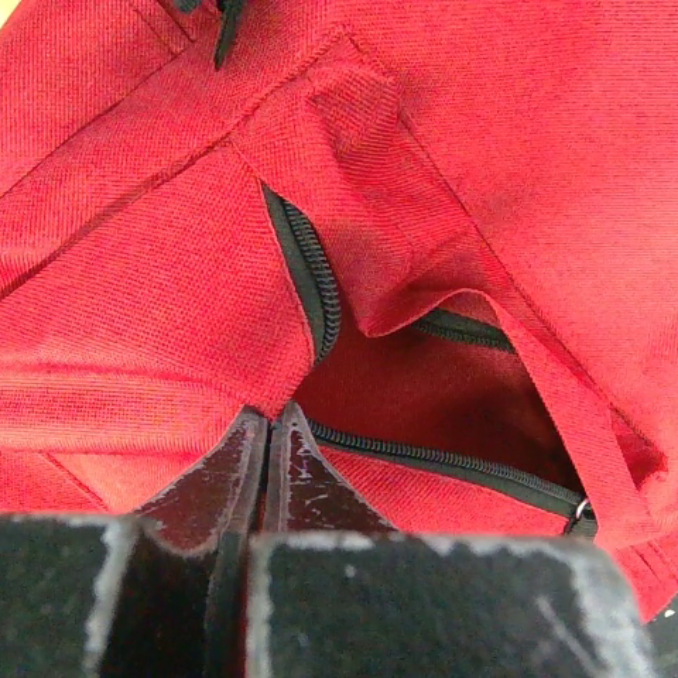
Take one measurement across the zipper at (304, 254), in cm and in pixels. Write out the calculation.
Real span ≈ 5.0 cm
Edge pixels: (289, 202), (332, 346)
Span in the image = √((332 − 289)² + (346 − 202)²) = 150 px
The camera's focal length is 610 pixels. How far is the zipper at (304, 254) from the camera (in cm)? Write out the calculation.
Depth = focal length × real span ÷ span in the image = 610 × 5.0 ÷ 150 = 20.3 cm
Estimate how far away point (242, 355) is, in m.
0.208
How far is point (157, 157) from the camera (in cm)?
20.1
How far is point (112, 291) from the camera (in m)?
0.205
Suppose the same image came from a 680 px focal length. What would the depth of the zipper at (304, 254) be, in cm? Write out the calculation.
Depth = focal length × real span ÷ span in the image = 680 × 5.0 ÷ 150 = 22.7 cm
